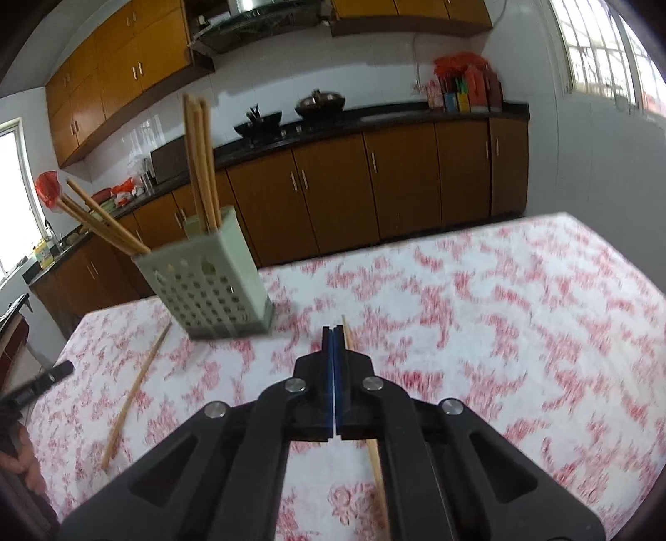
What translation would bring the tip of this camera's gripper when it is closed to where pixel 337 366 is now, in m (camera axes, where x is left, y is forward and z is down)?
(-0.001, -0.035, 0.000)

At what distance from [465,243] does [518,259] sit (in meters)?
0.093

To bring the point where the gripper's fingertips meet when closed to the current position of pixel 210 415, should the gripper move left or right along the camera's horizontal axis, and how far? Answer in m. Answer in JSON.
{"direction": "left", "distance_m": 0.040}

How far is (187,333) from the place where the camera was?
0.322 meters

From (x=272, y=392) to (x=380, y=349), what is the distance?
0.186 meters

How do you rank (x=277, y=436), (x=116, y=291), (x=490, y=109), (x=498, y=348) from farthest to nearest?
1. (x=116, y=291)
2. (x=490, y=109)
3. (x=498, y=348)
4. (x=277, y=436)

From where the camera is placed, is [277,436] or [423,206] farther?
[423,206]

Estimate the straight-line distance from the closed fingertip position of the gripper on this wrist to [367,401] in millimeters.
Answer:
53

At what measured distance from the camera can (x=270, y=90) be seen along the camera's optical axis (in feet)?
4.742

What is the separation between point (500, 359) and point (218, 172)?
4.730 ft

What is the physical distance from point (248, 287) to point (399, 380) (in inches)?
7.04

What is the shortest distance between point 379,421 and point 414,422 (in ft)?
0.039

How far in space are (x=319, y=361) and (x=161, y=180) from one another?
2184 mm

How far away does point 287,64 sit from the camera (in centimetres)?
134.4

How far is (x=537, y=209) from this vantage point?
1325mm

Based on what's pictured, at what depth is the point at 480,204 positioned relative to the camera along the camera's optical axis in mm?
1432

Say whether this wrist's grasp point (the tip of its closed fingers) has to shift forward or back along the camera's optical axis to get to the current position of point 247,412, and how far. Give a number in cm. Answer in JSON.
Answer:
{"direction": "back", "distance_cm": 5.6}

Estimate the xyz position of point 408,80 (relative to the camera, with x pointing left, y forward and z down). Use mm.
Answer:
(-568, 1439, -1408)

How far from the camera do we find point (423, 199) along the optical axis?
140.8 centimetres

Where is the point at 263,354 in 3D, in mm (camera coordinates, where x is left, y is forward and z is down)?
(77, 270, 93)

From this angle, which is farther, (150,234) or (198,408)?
(150,234)

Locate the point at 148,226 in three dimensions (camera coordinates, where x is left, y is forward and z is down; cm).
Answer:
(119.4, 133.8, -29.3)

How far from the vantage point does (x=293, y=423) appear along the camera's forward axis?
0.070 metres

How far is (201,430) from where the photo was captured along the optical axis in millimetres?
59

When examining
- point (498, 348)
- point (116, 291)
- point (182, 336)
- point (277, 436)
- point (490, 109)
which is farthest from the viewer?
point (116, 291)

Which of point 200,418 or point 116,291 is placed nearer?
point 200,418

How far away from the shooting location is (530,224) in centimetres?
37.0
